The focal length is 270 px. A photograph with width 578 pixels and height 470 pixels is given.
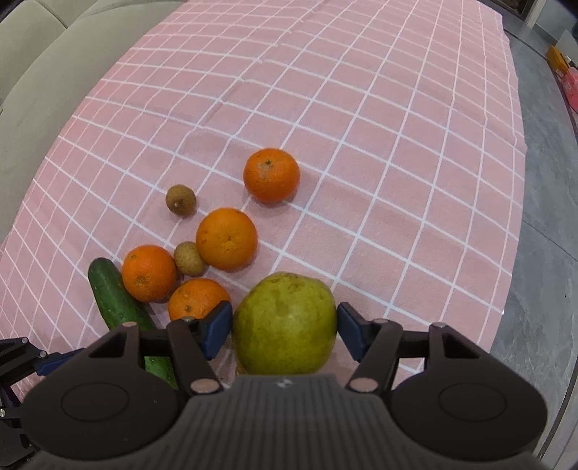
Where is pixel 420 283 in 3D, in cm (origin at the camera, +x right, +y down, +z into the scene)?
(10.8, 3.2, 19.6)

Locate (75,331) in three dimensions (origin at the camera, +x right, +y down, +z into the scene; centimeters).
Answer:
(-21.7, 9.0, 20.6)

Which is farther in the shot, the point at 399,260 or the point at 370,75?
the point at 370,75

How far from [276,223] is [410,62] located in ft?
0.887

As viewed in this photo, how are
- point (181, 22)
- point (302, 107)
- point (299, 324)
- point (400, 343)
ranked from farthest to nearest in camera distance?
point (181, 22) > point (302, 107) > point (299, 324) > point (400, 343)

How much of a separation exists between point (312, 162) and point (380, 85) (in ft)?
0.434

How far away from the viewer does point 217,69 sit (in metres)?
0.271

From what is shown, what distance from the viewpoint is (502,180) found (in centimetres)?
21.1

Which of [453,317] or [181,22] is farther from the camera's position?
[181,22]

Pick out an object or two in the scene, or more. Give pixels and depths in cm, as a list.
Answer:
- large green pear (285, 323): 12.0 cm

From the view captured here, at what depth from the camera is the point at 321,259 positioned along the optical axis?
0.680ft

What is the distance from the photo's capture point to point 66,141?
274 mm

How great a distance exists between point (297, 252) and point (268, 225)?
0.105ft

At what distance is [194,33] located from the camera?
0.995 feet

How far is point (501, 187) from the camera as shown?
0.209 metres

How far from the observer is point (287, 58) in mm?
266

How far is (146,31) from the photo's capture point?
1.132 ft

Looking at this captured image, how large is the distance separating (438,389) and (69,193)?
1.223 feet
